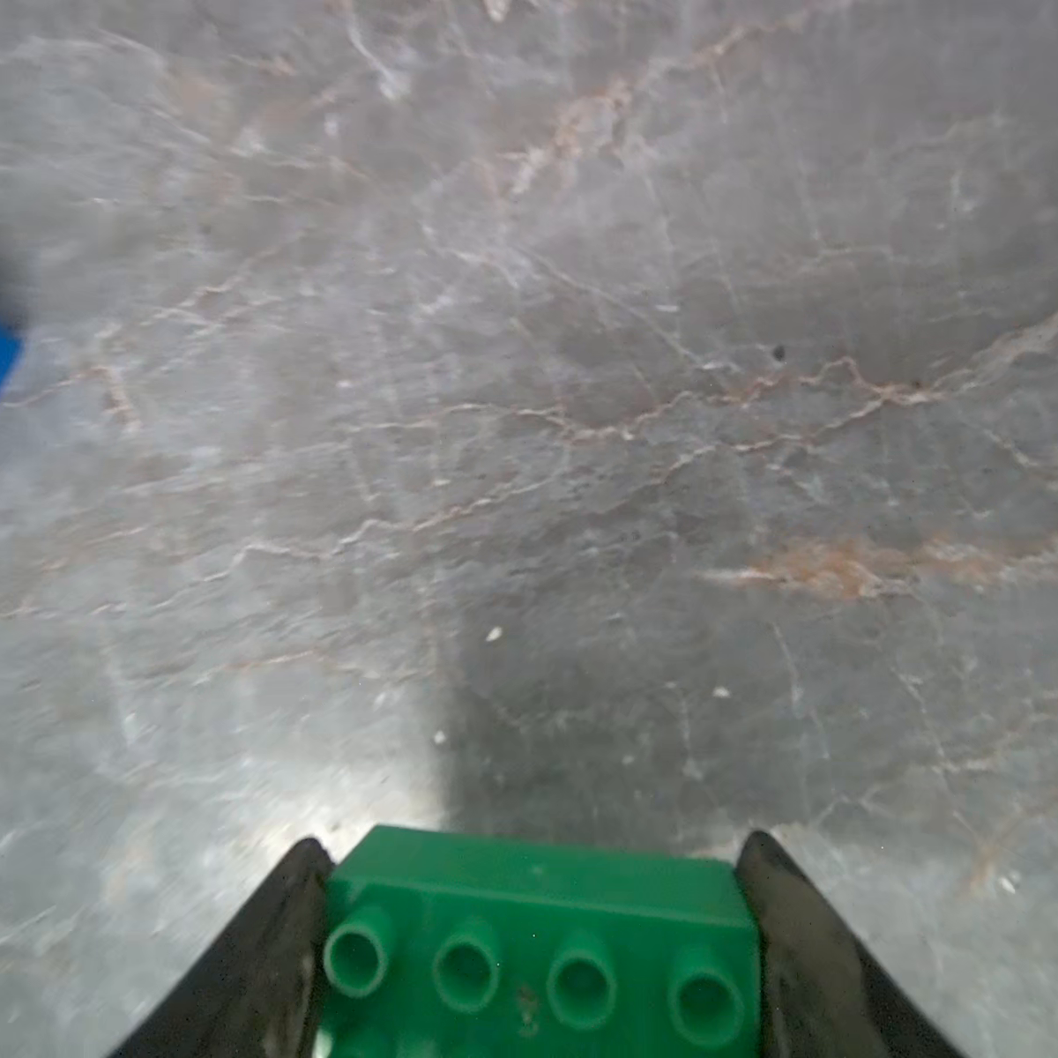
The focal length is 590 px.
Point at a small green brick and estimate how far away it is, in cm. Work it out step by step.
Position in the image: (499, 949)
Edge pixels: (327, 942), (757, 942)
Apparent span = 757 - 327 = 430 px
Actual span ~ 5.8 cm
Distance = focal length * actual span / apparent span = 590 * 5.8 / 430 = 8.0 cm
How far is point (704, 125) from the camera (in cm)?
11.3
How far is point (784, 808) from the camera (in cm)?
11.7
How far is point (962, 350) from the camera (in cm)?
10.9
